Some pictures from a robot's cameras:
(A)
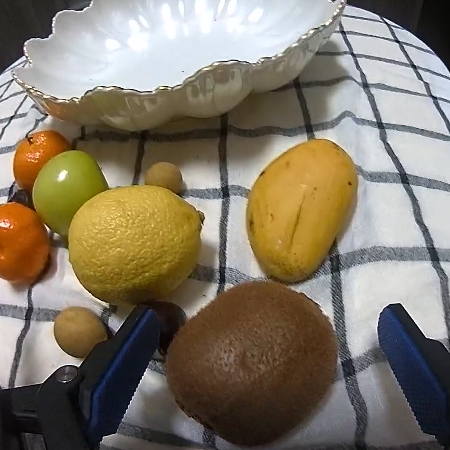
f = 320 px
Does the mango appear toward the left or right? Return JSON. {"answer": "right"}
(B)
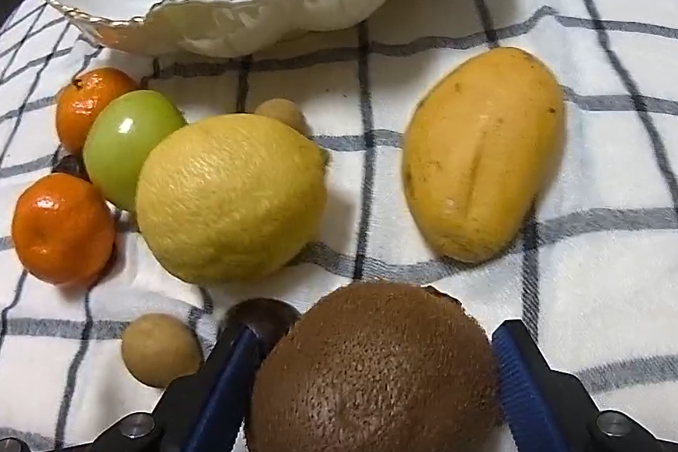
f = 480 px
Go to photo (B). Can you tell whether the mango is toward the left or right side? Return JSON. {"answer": "right"}
